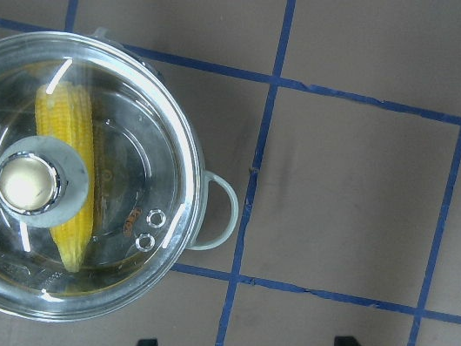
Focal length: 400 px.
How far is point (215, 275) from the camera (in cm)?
48.4
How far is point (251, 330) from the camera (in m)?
0.49
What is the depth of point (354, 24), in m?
0.46
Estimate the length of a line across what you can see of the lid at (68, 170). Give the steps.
Physical size: about 24.0 cm
Edges: (68, 33), (68, 319)
Apparent size = 319 - 33 = 286 px
